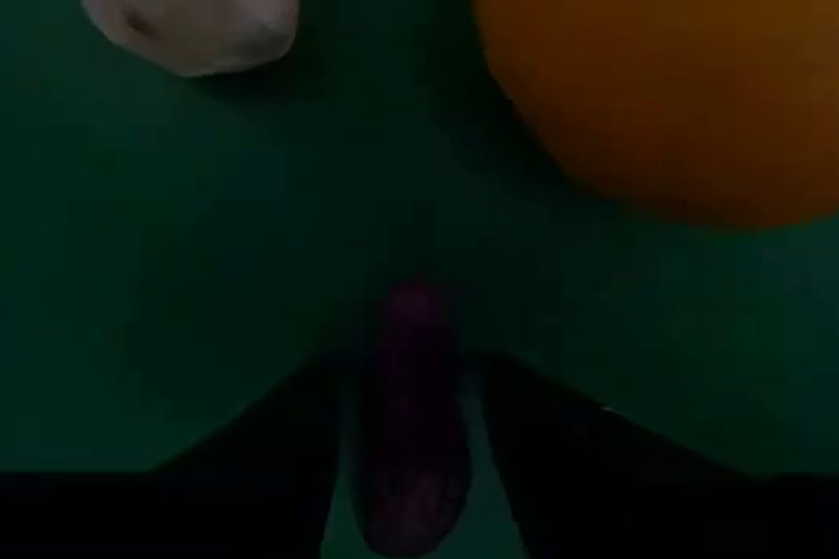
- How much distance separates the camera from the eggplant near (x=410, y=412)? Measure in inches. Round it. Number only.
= 4
